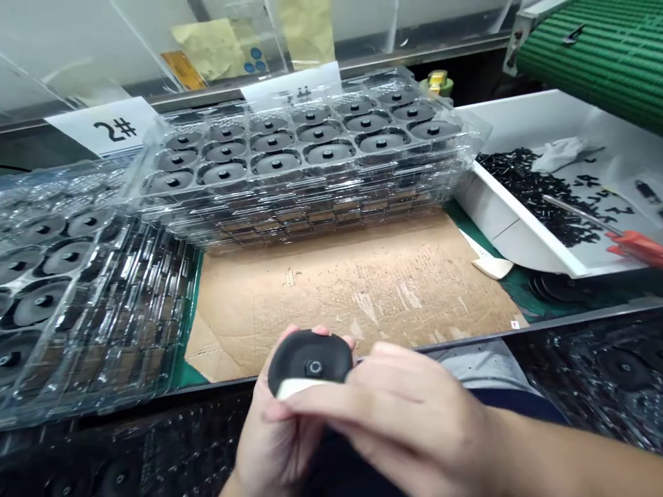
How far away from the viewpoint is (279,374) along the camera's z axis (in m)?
0.147

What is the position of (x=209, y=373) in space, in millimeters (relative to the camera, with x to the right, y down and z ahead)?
(-172, 232, 307)

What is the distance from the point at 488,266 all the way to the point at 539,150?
41.9cm

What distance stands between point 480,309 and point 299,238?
341 millimetres

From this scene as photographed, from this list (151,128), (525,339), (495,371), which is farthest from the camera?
(525,339)

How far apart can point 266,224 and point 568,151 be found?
0.640 metres

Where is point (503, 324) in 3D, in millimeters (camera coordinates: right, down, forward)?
(249, 147, 302)

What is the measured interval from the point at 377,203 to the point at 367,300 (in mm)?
215

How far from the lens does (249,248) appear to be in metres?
0.433

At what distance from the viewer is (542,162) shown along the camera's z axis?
43.7 centimetres

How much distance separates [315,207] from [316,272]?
0.496 feet

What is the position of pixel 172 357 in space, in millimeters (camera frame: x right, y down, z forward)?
(-235, 214, 325)

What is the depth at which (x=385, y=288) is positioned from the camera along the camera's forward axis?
0.353 metres

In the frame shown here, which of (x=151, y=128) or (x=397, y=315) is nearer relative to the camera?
(x=397, y=315)

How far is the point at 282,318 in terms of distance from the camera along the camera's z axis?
0.349 m

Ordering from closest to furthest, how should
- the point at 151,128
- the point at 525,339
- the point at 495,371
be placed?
1. the point at 495,371
2. the point at 151,128
3. the point at 525,339

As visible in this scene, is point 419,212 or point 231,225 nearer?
point 231,225

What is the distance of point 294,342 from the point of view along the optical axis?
165 mm

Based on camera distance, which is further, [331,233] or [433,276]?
[331,233]

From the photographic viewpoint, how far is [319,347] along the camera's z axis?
168mm

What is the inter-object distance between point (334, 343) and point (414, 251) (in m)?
0.271

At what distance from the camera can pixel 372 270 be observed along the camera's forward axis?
37.2cm

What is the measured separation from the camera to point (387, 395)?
4.15 inches
